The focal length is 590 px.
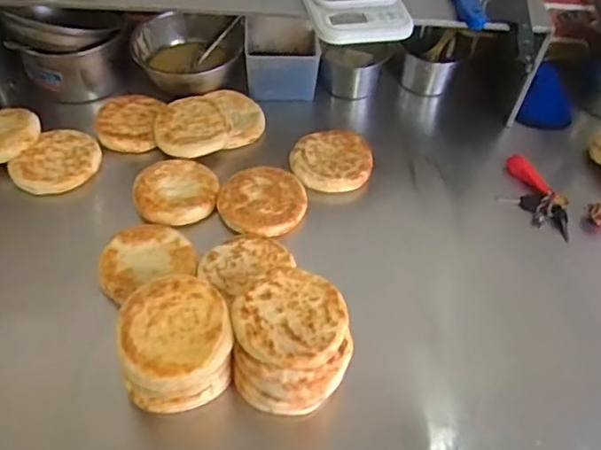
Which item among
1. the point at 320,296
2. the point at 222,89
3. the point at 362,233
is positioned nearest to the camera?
the point at 320,296

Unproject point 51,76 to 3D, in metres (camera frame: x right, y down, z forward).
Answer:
(-0.424, -0.253, 1.011)

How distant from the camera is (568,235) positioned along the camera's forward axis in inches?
36.12

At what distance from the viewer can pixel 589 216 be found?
947 mm

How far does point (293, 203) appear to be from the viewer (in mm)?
901

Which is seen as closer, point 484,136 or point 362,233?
point 362,233

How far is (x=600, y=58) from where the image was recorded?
3.324 ft

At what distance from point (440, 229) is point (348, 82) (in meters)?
0.322

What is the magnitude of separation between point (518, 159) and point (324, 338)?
526 mm

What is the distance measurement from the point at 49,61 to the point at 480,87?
2.482 ft

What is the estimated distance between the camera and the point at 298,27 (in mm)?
1095

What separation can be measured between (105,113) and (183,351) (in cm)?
52.6

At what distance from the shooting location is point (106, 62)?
105.0 centimetres

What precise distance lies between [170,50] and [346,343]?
0.683 m

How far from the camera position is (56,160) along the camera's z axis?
0.929 metres

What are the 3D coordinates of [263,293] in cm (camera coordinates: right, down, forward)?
(-4.3, 8.0, 68.9)

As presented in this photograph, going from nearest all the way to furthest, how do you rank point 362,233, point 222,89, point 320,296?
point 320,296 → point 362,233 → point 222,89

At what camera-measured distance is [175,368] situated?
0.626 m

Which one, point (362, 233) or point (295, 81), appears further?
point (295, 81)

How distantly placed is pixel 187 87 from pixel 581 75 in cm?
70.4

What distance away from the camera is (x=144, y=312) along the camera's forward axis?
0.658 m

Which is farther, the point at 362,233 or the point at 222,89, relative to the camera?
the point at 222,89

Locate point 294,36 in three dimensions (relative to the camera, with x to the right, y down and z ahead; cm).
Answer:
(-1.1, -35.1, 110.5)
